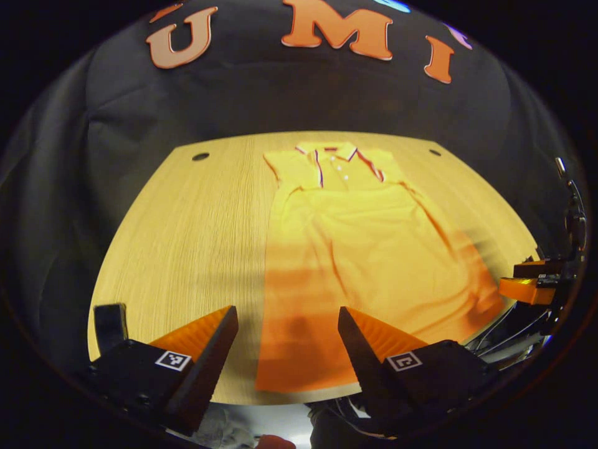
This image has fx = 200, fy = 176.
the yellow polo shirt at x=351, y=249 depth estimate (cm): 30
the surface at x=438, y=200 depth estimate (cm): 41
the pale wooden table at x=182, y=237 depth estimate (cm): 31
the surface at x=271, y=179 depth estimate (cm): 45
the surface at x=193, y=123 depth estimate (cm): 58
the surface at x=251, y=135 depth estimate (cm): 69
